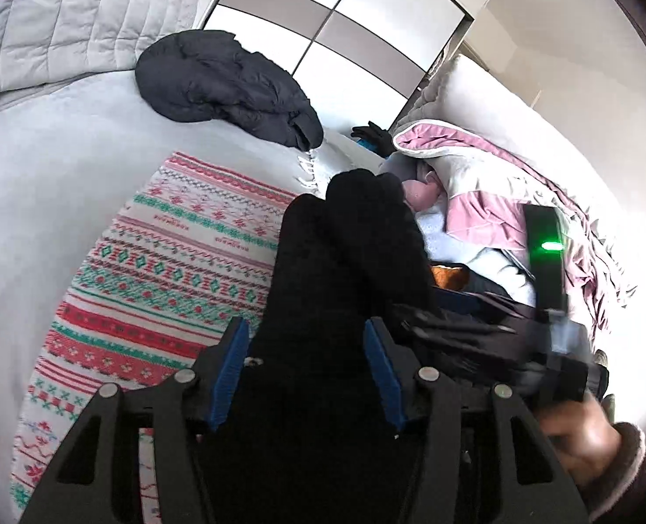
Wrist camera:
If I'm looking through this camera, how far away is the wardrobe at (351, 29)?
128.8 cm
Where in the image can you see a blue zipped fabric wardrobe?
I can't spot any blue zipped fabric wardrobe.
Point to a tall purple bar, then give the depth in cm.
This photo doesn't show any tall purple bar.
